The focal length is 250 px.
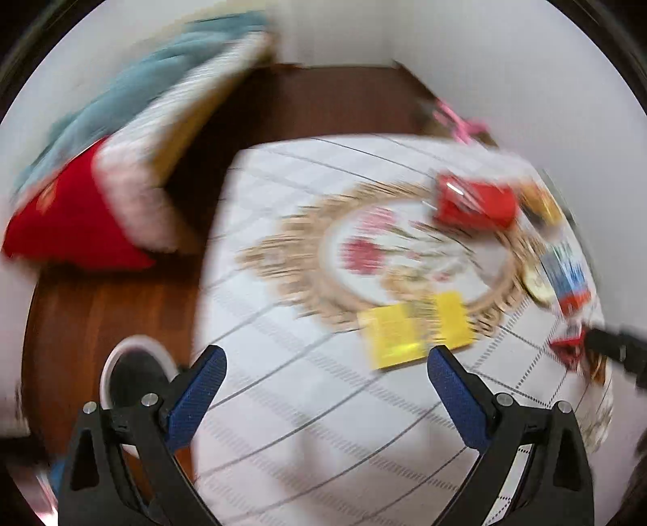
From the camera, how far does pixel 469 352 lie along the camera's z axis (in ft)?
0.658

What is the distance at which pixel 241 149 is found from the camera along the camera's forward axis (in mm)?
1078

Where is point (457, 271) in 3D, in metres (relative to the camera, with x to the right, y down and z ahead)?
(0.141, -0.004, 0.240)

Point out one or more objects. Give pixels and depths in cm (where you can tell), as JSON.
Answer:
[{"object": "red can", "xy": [475, 200], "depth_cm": 21.9}, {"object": "bench", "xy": [307, 425], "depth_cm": 18.3}, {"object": "bed", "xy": [121, 162]}, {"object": "white-rimmed trash bin", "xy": [134, 372], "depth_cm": 42.4}, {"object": "wooden floor", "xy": [89, 308]}, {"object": "yellow packet", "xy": [413, 331], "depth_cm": 20.6}]

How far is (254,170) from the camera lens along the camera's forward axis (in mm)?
332

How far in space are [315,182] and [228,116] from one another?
4.904ft

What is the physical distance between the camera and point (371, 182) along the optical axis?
305 mm

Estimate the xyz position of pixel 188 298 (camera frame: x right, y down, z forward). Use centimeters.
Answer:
(-44.8, 7.5, 72.0)

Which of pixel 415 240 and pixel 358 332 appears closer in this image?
pixel 358 332

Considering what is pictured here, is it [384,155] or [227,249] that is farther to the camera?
[384,155]

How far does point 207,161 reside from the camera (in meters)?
1.058

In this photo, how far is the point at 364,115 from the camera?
1.185m

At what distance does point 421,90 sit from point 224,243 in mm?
1929

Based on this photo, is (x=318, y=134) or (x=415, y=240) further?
(x=318, y=134)

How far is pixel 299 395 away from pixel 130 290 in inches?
36.21

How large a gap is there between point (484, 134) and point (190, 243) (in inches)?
49.89

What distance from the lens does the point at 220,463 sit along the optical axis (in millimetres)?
164

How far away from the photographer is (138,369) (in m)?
0.437
